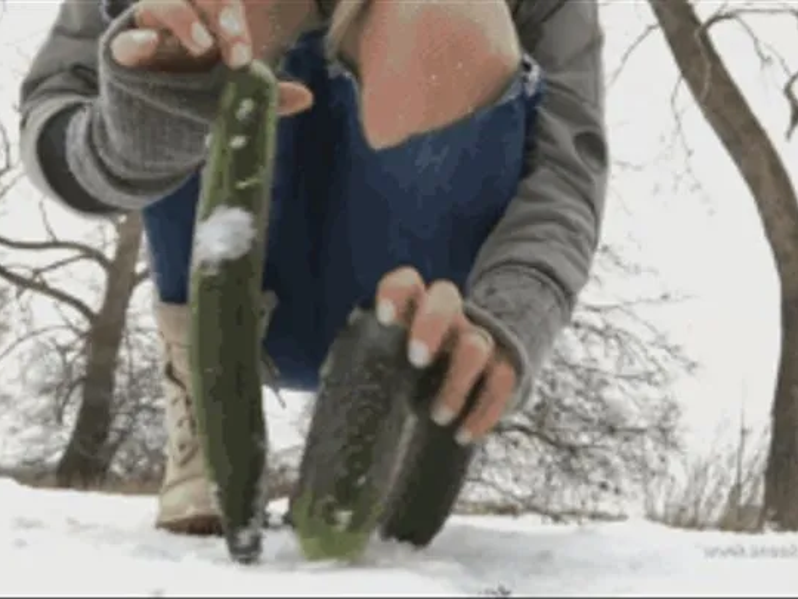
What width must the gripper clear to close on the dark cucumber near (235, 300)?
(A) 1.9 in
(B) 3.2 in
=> (A)
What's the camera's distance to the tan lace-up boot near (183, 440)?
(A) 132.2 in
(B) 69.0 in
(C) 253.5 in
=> (B)
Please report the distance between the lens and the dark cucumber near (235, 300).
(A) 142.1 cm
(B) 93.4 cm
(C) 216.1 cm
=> (A)
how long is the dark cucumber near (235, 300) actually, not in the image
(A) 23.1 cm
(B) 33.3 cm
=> (B)
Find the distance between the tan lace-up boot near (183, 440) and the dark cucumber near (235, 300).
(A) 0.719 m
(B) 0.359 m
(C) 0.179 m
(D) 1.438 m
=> (B)
